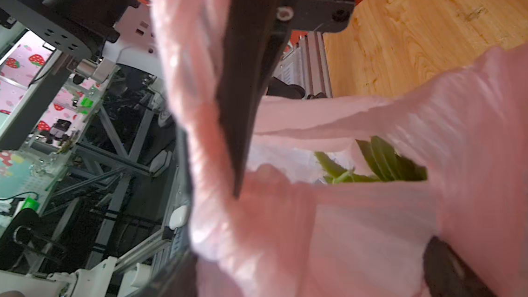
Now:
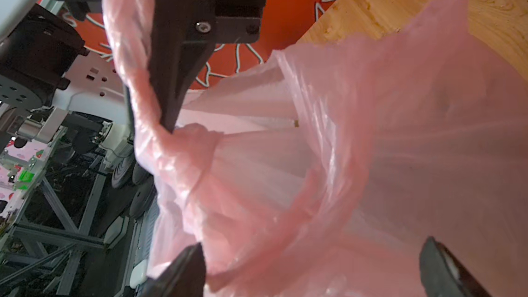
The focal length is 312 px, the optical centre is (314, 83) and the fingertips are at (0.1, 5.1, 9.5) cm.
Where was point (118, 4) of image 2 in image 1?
out of view
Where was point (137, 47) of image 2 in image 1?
[203, 62]
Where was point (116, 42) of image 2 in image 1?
[171, 59]
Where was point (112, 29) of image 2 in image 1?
[166, 35]
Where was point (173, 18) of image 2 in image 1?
[259, 18]
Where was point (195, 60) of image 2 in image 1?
[271, 60]
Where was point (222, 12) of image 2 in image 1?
out of view
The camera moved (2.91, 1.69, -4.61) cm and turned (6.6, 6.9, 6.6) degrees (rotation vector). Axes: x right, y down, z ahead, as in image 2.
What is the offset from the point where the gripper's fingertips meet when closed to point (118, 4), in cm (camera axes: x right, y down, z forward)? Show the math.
Same point in image 1: out of view, so can't triangulate
Estimated depth ≈ 10.2 cm
Right of the camera ≈ -6.4 cm
Down from the camera ≈ -2.4 cm
From the fingertips = (right, down, depth) − fingertips = (-6.4, -2.4, 10.2) − (0.1, 5.1, 9.5) = (-6.5, -7.5, 0.7) cm
Is that point where the fingertips would close? no
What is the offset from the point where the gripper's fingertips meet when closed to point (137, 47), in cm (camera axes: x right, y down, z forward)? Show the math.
Same point in image 1: (203, 62)
Lens distortion: small
Without the rotation = (203, 62) rotated by (-6.6, -6.9, -6.6) degrees = (159, 114)
Parallax in y = 114 − 47 = 67 px
Pixels from centre = 114 − 83 = 31 px
Depth = (focal length × move down − pixels from centre × move ahead) / parallax = (312 × 1.69 − 31 × (-4.61)) / 67 = (527.28 − (-142.91)) / 67 = 670.19 / 67 = 10.0 cm
Right of the camera = (x − centre x) × depth / focal length = (137 − 314) × 10.0 / 312 = -5.7 cm
Down from the camera = (y − centre y) × depth / focal length = (47 − 83) × 10.0 / 312 = -1.2 cm
From the fingertips = (right, down, depth) − fingertips = (-5.7, -1.2, 10.0) − (0.1, 5.1, 9.5) = (-5.8, -6.3, 0.5) cm
Is that point where the fingertips would close? no
